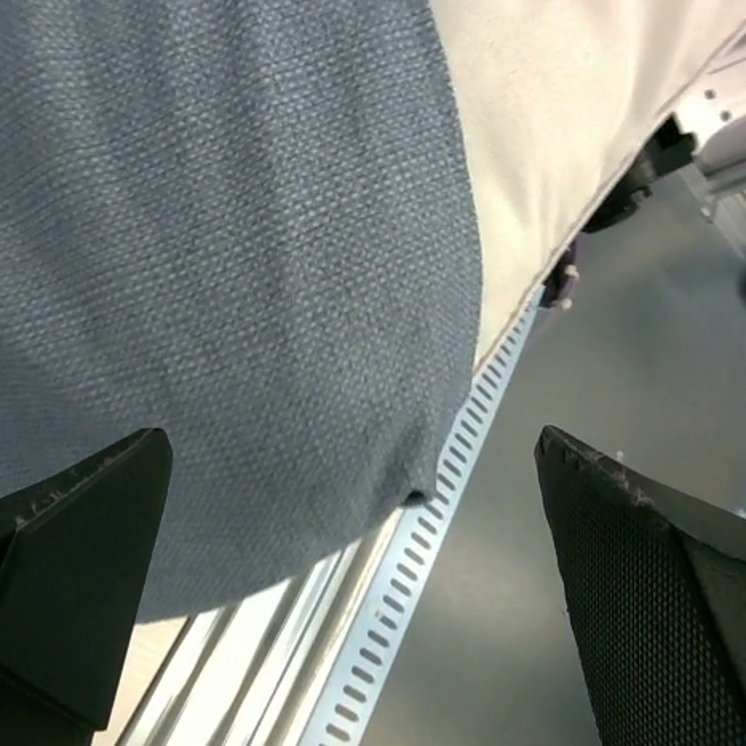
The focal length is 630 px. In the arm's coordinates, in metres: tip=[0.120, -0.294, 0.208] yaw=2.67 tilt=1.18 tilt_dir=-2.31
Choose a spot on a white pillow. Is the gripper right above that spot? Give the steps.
White pillow: pixel (569, 67)
Spot straight below the gripper: (328, 446)
Error right in the image ≈ 0.064 m
Error up in the image ≈ 0.115 m
Image right, in the arm's axes = (cos(yaw), sin(yaw)) = (cos(2.67), sin(2.67)) = (-0.891, 0.454)
Image up, in the arm's axes = (-sin(yaw), cos(yaw)) = (-0.454, -0.891)
Move = error right × image right + error up × image up = 0.064 × (-0.891, 0.454) + 0.115 × (-0.454, -0.891) = (-0.109, -0.073) m
Goal = tip + move = (0.120, -0.294) + (-0.109, -0.073) = (0.011, -0.367) m
Distance to move = √((-0.109)² + (-0.073)²) = 0.131 m
Lined up (within 0.02 m)? 0.131 ≥ 0.02, so no
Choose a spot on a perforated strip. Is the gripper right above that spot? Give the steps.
Perforated strip: pixel (345, 705)
Spot straight below the gripper: (328, 446)
Error right in the image ≈ 0.128 m
Error up in the image ≈ -0.124 m
Image right, in the arm's axes = (cos(yaw), sin(yaw)) = (cos(2.67), sin(2.67)) = (-0.891, 0.454)
Image up, in the arm's axes = (-sin(yaw), cos(yaw)) = (-0.454, -0.891)
Move = error right × image right + error up × image up = 0.128 × (-0.891, 0.454) + (-0.124) × (-0.454, -0.891) = (-0.058, 0.169) m
Goal = tip + move = (0.120, -0.294) + (-0.058, 0.169) = (0.062, -0.125) m
Distance to move = √((-0.058)² + 0.169²) = 0.179 m
Lined up (within 0.02 m)? 0.179 ≥ 0.02, so no
